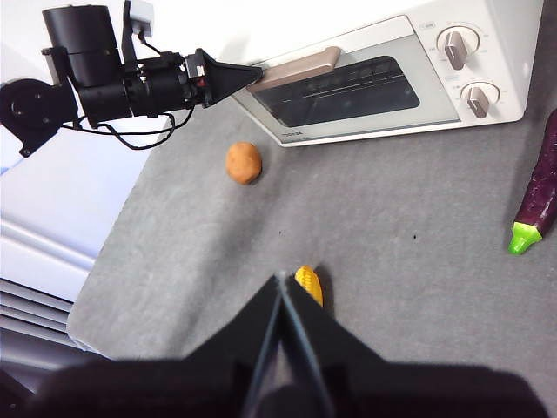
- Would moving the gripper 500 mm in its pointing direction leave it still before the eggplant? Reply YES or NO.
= NO.
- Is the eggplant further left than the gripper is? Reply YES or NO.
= NO.
